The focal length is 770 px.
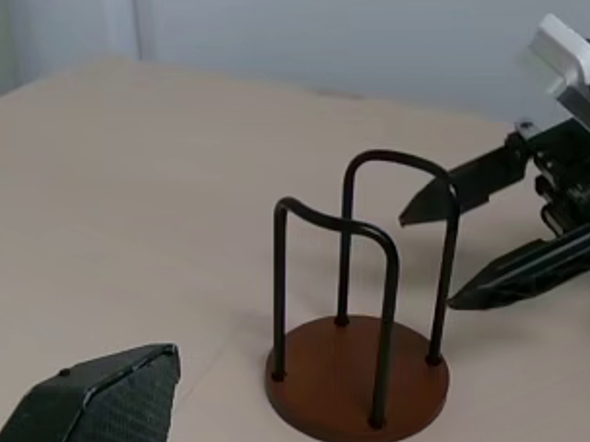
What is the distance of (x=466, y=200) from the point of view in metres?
0.413

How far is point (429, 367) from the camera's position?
16.10 inches

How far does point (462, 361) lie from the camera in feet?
1.380

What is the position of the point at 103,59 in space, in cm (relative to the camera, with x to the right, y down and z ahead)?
(-21.7, -18.3, 92.2)

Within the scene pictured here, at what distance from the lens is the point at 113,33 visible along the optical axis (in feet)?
3.019

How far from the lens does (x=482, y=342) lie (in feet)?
1.426

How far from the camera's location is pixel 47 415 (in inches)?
2.85

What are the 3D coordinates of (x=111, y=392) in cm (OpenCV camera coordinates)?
(-1.9, 1.8, 7.9)

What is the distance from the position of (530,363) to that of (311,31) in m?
0.562

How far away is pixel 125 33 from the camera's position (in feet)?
3.049

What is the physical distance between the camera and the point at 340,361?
40.9 cm

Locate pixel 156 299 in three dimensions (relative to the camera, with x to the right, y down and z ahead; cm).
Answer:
(-8.4, 4.9, 47.2)

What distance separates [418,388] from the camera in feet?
1.294
